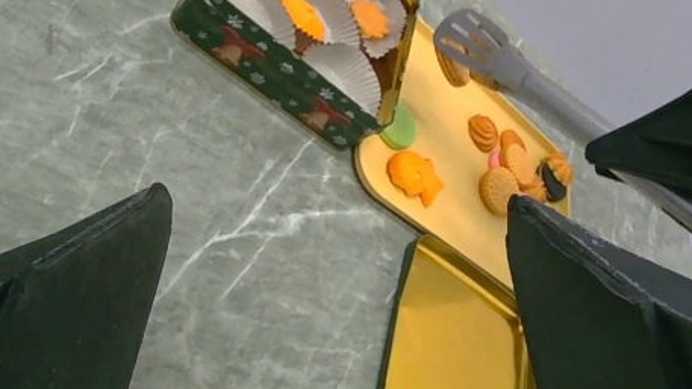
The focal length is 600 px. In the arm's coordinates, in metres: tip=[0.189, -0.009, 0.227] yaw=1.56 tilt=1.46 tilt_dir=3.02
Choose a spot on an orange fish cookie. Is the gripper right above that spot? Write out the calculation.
Orange fish cookie: at (411, 170)
Where the gripper would land: (35, 332)
Error right in the picture ≈ 0.250 m
Error up in the picture ≈ 0.172 m
Picture right, in the arm's axes = (cos(yaw), sin(yaw)) = (cos(1.56), sin(1.56)) = (0.011, 1.000)
Picture up, in the arm's axes = (-sin(yaw), cos(yaw)) = (-1.000, 0.011)
Move = error right × picture right + error up × picture up = 0.250 × (0.011, 1.000) + 0.172 × (-1.000, 0.011) = (-0.169, 0.252) m
Target = tip + move = (0.189, -0.009) + (-0.169, 0.252) = (0.020, 0.243) m
Length of the move = √((-0.169)² + 0.252²) = 0.303 m
Lined up (within 0.02 m)? 0.303 ≥ 0.02, so no
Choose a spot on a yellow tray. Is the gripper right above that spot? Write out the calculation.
Yellow tray: at (458, 218)
Where the gripper would land: (35, 332)
Error right in the picture ≈ 0.326 m
Error up in the picture ≈ 0.154 m
Picture right, in the arm's axes = (cos(yaw), sin(yaw)) = (cos(1.56), sin(1.56)) = (0.011, 1.000)
Picture up, in the arm's axes = (-sin(yaw), cos(yaw)) = (-1.000, 0.011)
Move = error right × picture right + error up × picture up = 0.326 × (0.011, 1.000) + 0.154 × (-1.000, 0.011) = (-0.150, 0.328) m
Target = tip + move = (0.189, -0.009) + (-0.150, 0.328) = (0.039, 0.319) m
Length of the move = √((-0.150)² + 0.328²) = 0.361 m
Lined up (within 0.02 m)? 0.361 ≥ 0.02, so no
